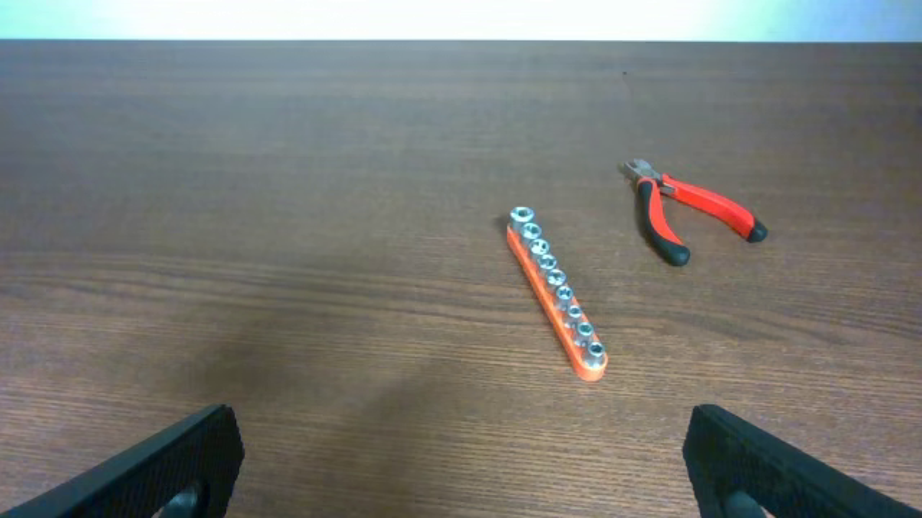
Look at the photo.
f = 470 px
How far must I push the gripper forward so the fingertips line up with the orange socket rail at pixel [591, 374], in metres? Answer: approx. 0.124 m
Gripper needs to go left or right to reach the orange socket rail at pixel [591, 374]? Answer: right
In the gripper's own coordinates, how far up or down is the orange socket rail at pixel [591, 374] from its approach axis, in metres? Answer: down 0.085 m
